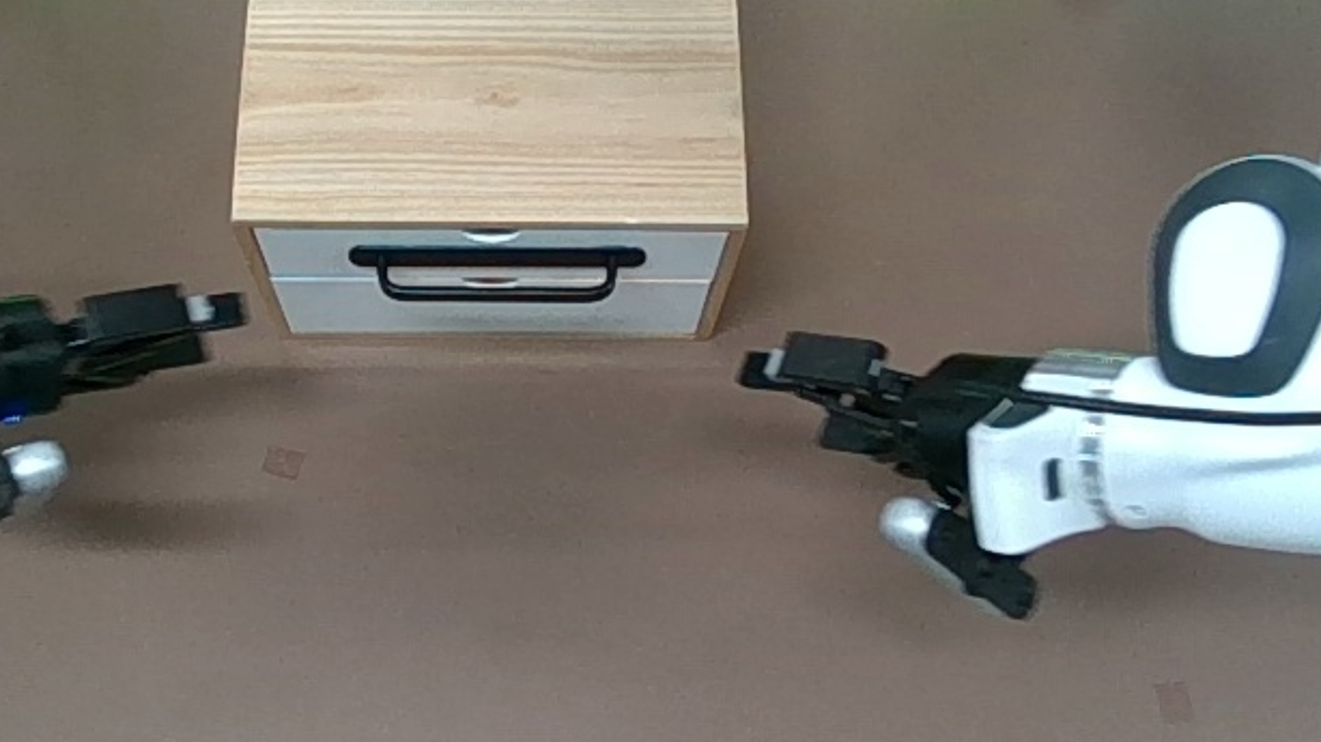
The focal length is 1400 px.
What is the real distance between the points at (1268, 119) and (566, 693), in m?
0.784
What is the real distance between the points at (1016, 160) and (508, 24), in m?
0.483
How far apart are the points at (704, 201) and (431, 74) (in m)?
0.210
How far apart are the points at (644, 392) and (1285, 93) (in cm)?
62.6
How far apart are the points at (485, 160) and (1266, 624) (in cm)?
68.7
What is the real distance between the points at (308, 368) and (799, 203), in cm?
43.5
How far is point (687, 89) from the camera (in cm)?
97.0
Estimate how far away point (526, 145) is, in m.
0.955
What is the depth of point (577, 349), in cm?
113.9
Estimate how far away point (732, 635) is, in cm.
106.5
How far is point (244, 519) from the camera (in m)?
1.101
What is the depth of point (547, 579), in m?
1.080
